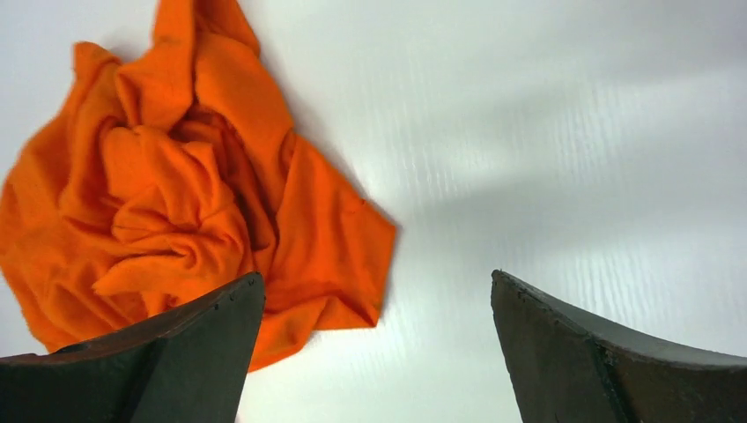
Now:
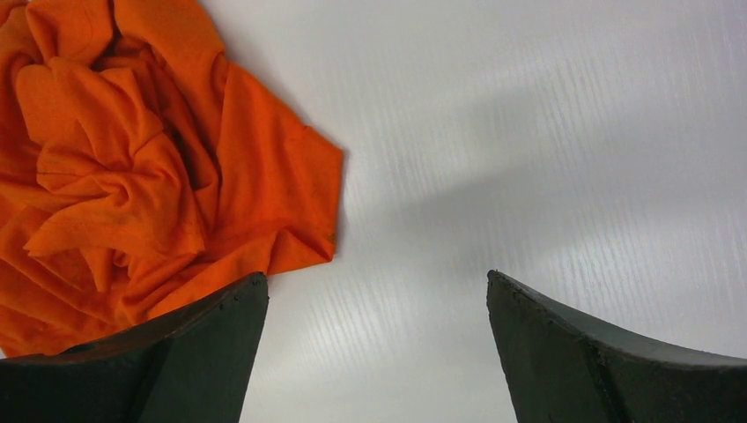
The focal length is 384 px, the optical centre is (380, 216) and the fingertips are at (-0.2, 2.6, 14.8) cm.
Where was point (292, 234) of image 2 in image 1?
[341, 301]
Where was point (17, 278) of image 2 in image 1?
[79, 308]
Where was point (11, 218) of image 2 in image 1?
[83, 259]
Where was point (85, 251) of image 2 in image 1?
[146, 294]
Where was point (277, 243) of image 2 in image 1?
[326, 307]
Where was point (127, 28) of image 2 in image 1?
[206, 101]
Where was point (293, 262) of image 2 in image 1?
[339, 322]
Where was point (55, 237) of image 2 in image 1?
[121, 280]
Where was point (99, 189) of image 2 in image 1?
[168, 247]
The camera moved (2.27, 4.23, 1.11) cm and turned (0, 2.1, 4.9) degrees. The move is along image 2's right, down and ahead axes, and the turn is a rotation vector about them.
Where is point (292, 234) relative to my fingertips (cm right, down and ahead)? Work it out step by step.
Same point in image 1: (341, 301)
Lens distortion: small
Without the rotation = (341, 301) rotated by (0, -2.1, -4.9) degrees = (334, 305)
Disparity in y = 305 − 234 = 71 px
Pixels from centre = 305 − 216 = 89 px
Depth = (focal length × move down − pixels from centre × move ahead) / disparity = (384 × 4.23 − 89 × 1.11) / 71 = (1624.32 − 98.79) / 71 = 1525.53 / 71 = 21.5 cm
Right of the camera = (x − centre x) × depth / focal length = (292 − 380) × 21.5 / 384 = -4.9 cm
Down from the camera = (y − centre y) × depth / focal length = (234 − 216) × 21.5 / 384 = 1.0 cm
From the fingertips = (right, down, depth) − fingertips = (-4.9, 1.0, 21.5) − (-0.2, 2.6, 14.8) = (-4.7, -1.6, 6.7) cm
If I closed now, would that point be between the fingertips? no
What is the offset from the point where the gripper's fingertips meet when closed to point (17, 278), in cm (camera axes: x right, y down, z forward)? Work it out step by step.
Same point in image 1: (79, 308)
Lens distortion: small
Without the rotation = (79, 308) rotated by (0, -2.1, -4.9) degrees = (65, 337)
Disparity in y = 337 − 278 = 59 px
Pixels from centre = 337 − 216 = 121 px
Depth = (focal length × move down − pixels from centre × move ahead) / disparity = (384 × 4.23 − 121 × 1.11) / 59 = (1624.32 − 134.31) / 59 = 1490.01 / 59 = 25.3 cm
Right of the camera ≈ -24.3 cm
Down from the camera ≈ 4.1 cm
From the fingertips = (right, down, depth) − fingertips = (-24.3, 4.1, 25.3) − (-0.2, 2.6, 14.8) = (-24.1, 1.5, 10.5) cm
If I closed now, would that point be between the fingertips? no
